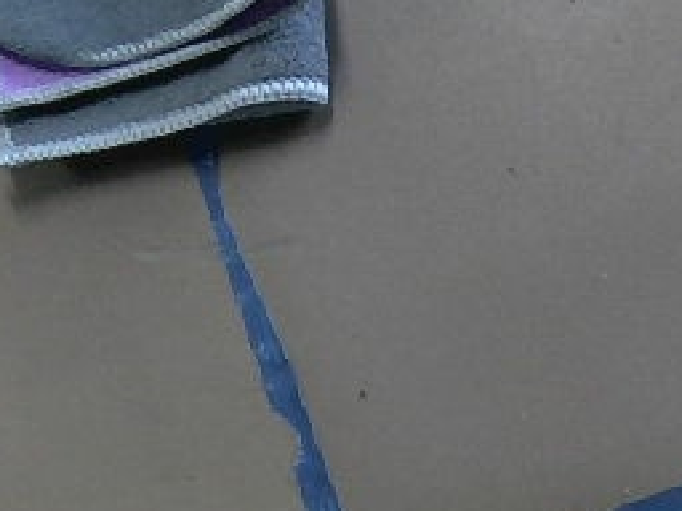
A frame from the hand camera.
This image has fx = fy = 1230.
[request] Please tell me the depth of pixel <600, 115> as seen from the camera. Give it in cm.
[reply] ~33.8 cm
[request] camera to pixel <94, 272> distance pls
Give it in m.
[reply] ~0.367 m
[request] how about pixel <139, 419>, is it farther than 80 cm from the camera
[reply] no
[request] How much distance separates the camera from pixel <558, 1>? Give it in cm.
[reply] ~34.7 cm
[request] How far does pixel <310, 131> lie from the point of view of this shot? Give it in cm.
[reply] ~35.9 cm
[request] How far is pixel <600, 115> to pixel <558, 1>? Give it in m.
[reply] ~0.035 m
